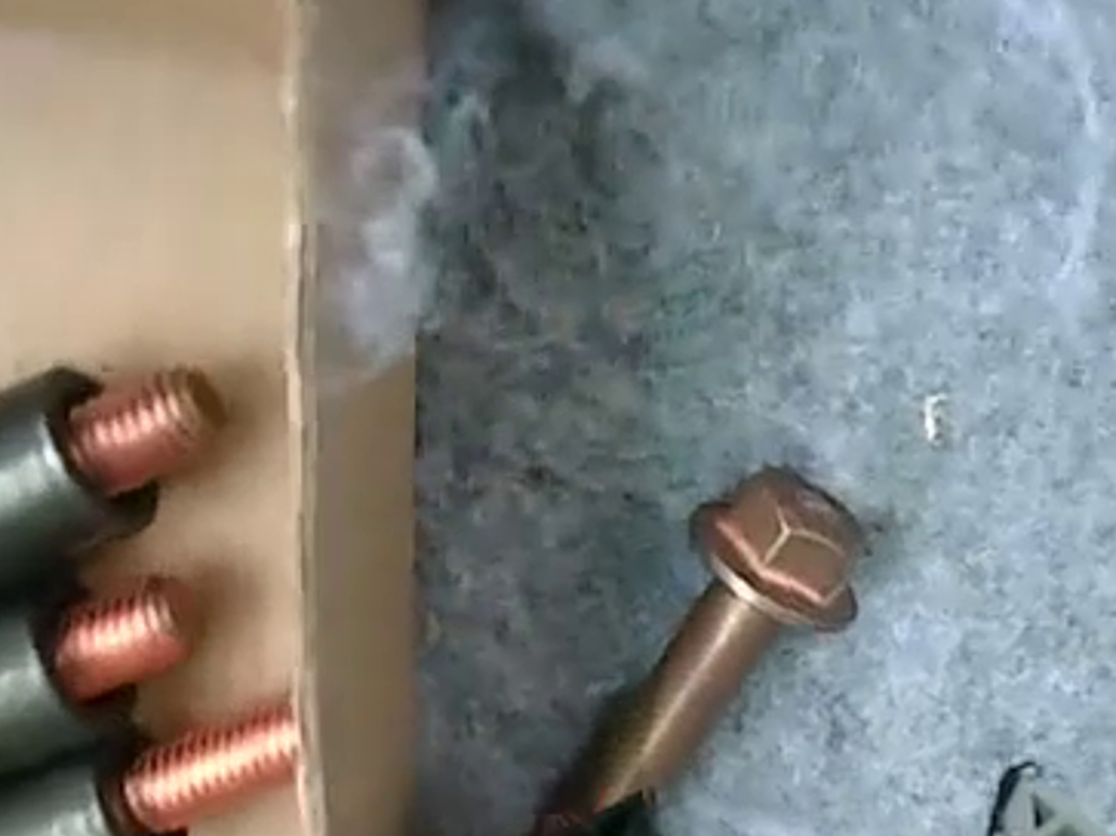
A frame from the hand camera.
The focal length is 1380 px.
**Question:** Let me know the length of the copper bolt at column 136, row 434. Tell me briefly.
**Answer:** Approximately 15 millimetres.

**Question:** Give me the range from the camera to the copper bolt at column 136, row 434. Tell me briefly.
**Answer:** 136 millimetres, roughly.

